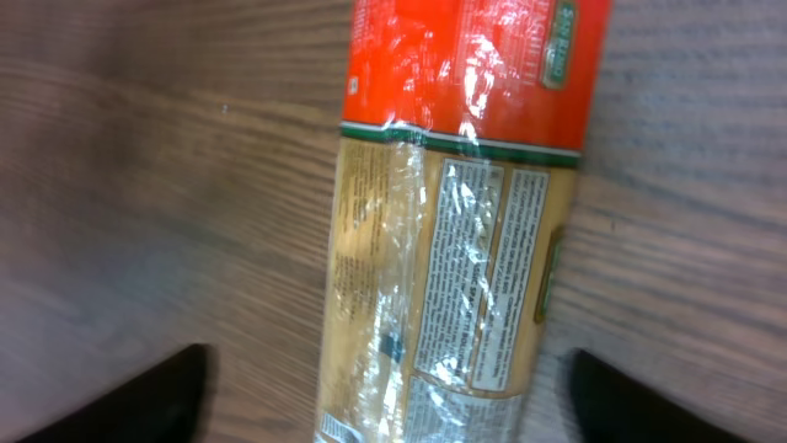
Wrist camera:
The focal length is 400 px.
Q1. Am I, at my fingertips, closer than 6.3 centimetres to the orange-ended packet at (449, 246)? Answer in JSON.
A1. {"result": true}

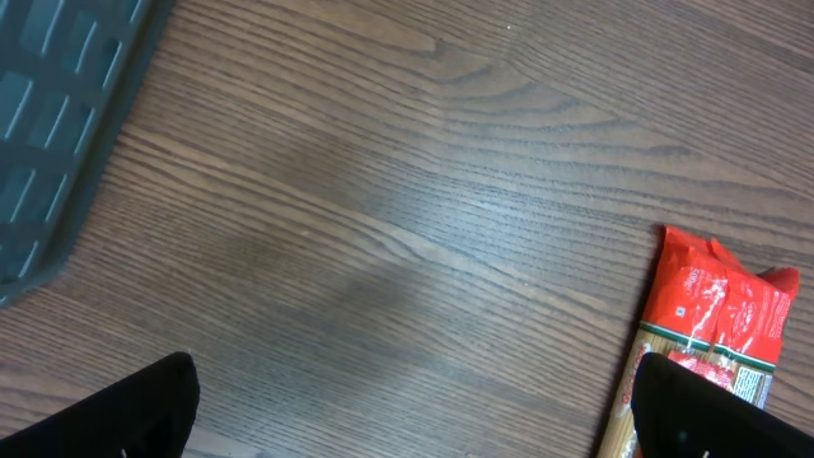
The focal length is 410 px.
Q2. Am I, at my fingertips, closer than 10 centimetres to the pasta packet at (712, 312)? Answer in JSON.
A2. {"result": false}

